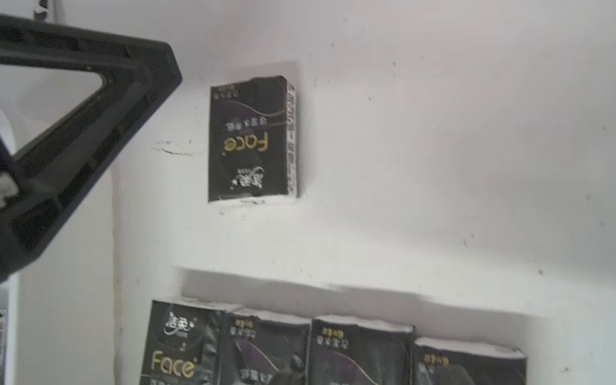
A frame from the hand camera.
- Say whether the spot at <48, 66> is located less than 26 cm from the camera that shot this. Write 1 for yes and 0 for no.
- 1
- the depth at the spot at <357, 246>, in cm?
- About 20.0 cm
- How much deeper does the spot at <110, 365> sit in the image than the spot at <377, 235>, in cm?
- About 3.9 cm
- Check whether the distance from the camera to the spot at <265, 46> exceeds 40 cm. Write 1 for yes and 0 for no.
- 0
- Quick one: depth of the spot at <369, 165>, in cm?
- About 20.2 cm
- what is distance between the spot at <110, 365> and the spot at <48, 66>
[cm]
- About 17.5 cm
